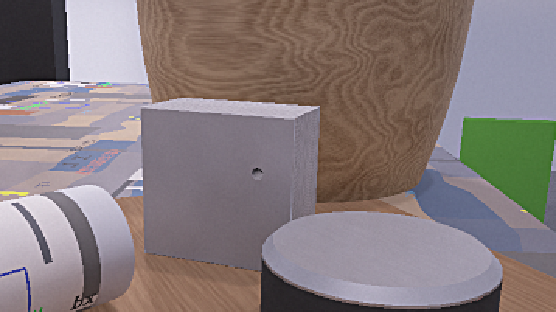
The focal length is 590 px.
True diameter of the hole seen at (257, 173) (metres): 0.005
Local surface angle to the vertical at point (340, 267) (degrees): 90
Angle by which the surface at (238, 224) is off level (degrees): 90
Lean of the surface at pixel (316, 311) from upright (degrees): 0
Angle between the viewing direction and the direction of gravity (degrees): 78
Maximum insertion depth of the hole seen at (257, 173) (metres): 0.011
